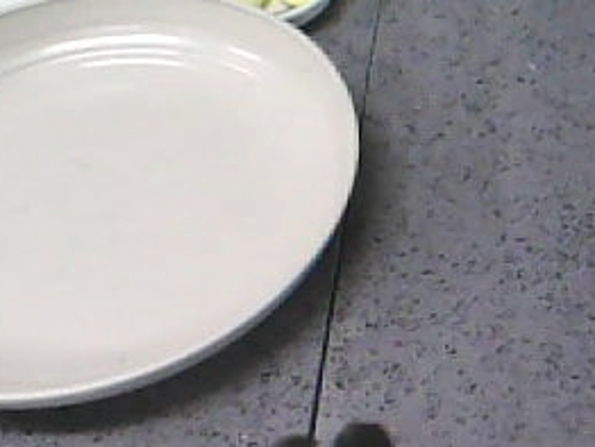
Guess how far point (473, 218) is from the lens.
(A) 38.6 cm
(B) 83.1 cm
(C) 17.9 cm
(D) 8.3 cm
A
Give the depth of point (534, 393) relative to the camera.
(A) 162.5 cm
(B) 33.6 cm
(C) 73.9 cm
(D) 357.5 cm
B
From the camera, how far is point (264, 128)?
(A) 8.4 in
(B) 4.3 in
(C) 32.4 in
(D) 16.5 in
D
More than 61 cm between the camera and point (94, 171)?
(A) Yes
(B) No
B
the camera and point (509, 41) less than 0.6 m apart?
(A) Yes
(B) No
A
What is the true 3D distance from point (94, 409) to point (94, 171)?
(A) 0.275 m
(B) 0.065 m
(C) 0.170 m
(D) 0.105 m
D
